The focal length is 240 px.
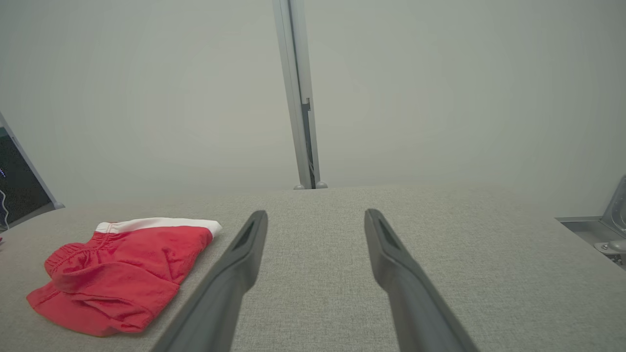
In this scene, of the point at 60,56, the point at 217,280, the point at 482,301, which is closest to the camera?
the point at 217,280

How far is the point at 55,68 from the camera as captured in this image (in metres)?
0.67

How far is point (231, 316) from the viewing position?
6.8 centimetres

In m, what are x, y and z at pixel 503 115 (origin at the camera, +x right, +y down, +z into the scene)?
(0.523, -0.220, 0.643)

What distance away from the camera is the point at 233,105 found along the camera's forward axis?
69.2cm

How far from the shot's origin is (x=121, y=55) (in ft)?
2.13

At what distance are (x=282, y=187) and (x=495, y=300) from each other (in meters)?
0.66

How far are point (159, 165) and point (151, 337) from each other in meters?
0.72

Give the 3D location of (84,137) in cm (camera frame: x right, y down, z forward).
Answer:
(-75.0, -19.2, 77.5)

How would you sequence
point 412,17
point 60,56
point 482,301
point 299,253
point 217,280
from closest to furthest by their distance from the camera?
1. point 217,280
2. point 482,301
3. point 299,253
4. point 412,17
5. point 60,56

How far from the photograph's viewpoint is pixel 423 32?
57.3cm

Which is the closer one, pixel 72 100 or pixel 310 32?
pixel 310 32

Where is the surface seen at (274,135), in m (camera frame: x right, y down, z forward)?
(-0.114, -0.182, 0.727)

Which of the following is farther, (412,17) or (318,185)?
(318,185)

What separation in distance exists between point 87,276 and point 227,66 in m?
0.59

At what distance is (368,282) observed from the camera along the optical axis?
9.95 inches

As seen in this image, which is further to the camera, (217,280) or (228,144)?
(228,144)

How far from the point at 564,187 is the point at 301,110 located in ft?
2.78

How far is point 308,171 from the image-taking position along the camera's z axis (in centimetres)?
78.4

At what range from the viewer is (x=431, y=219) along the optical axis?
34.5cm

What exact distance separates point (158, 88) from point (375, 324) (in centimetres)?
80.5

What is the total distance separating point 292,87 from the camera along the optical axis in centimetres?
66.2

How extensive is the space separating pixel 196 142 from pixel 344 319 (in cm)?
72.0
